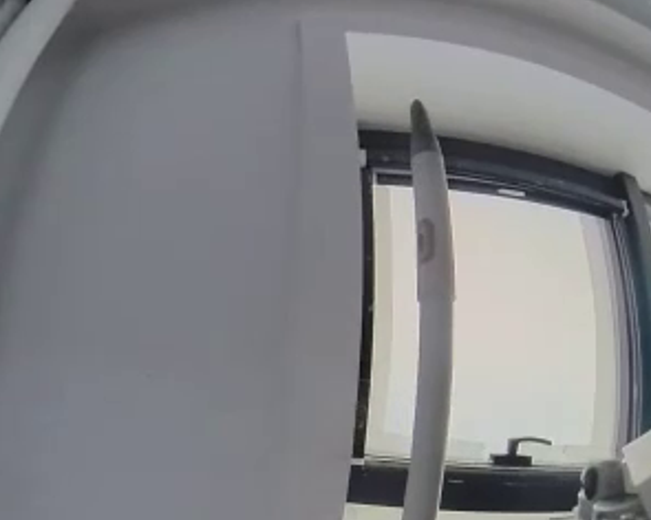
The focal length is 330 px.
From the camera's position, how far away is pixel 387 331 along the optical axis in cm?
81.5

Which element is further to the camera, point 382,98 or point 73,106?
point 382,98

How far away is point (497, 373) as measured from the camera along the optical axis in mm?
795

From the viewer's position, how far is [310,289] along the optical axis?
0.479 m

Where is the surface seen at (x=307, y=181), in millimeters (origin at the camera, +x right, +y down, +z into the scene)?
(-25, -124, 553)

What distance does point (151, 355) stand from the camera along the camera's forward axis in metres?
0.433

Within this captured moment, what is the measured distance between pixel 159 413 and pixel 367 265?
55.5cm

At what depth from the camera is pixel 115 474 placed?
351 mm

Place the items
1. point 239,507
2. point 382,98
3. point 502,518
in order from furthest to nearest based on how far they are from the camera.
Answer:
point 382,98 > point 502,518 > point 239,507

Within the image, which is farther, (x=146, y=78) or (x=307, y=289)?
(x=146, y=78)

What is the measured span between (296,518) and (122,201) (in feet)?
1.958

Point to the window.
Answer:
(508, 353)

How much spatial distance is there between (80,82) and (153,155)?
40.4cm

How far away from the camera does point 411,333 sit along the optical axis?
0.819 metres

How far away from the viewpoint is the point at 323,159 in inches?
22.48

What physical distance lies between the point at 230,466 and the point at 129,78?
847 millimetres

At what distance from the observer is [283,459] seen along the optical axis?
382 millimetres

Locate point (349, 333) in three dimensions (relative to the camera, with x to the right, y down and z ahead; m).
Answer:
(0.035, 0.097, 0.453)
